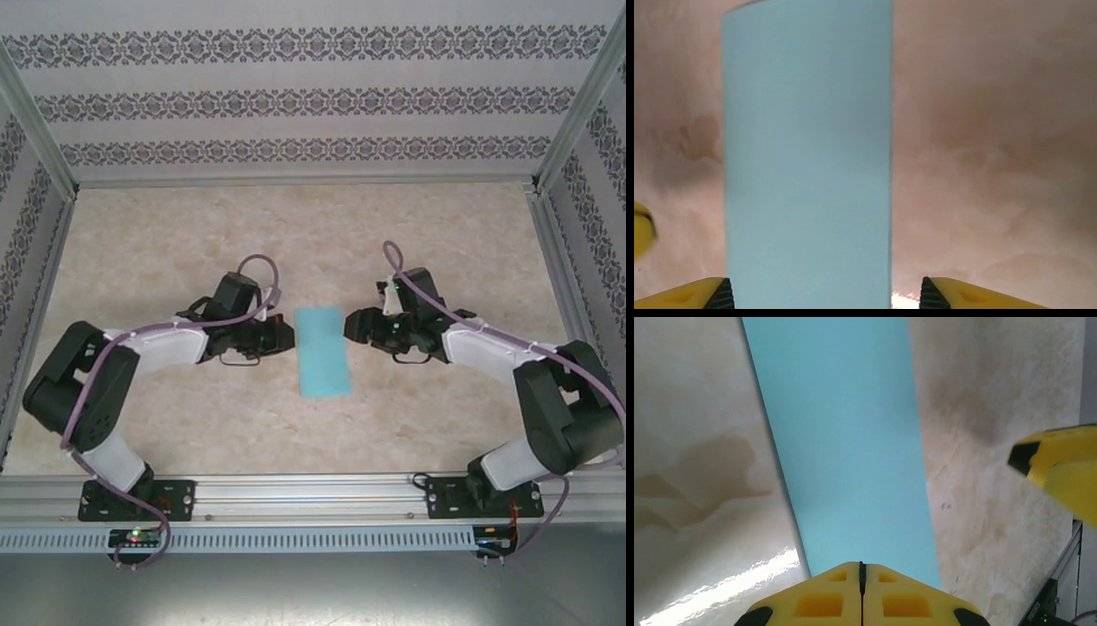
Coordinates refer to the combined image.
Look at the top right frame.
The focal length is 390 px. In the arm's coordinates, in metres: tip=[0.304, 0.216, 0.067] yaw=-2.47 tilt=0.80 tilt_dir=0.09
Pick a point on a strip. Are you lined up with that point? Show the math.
Strip: pixel (805, 165)
Where the gripper would land, going straight down: (932, 244)
Offset right in the picture ≈ -0.058 m
Offset up in the picture ≈ 0.025 m
Picture right, in the arm's axes = (cos(yaw), sin(yaw)) = (cos(-2.47), sin(-2.47)) = (-0.783, -0.622)
Picture up, in the arm's axes = (-sin(yaw), cos(yaw)) = (0.622, -0.783)
Move = offset right × picture right + offset up × picture up = -0.058 × (-0.783, -0.622) + 0.025 × (0.622, -0.783) = (0.061, 0.017) m
Goal = tip + move = (0.304, 0.216) + (0.061, 0.017) = (0.365, 0.233) m
Distance to move = √(0.061² + 0.017²) = 0.063 m
Lined up (within 0.02 m)? 0.063 ≥ 0.02, so no
